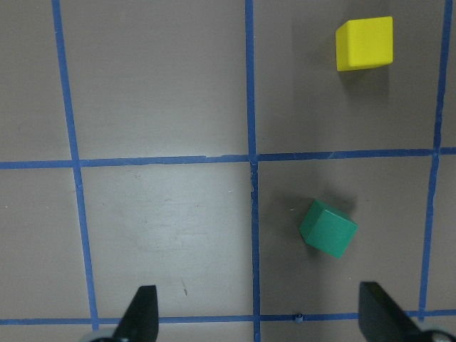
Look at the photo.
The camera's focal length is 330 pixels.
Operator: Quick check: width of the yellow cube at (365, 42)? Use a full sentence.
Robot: The estimated width of the yellow cube at (365, 42) is 6.3 cm.
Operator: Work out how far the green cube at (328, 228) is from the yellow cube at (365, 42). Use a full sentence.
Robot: The real-world distance between the green cube at (328, 228) and the yellow cube at (365, 42) is approximately 21.9 cm.
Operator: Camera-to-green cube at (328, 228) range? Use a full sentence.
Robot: From the lens, the green cube at (328, 228) is about 40.7 cm away.
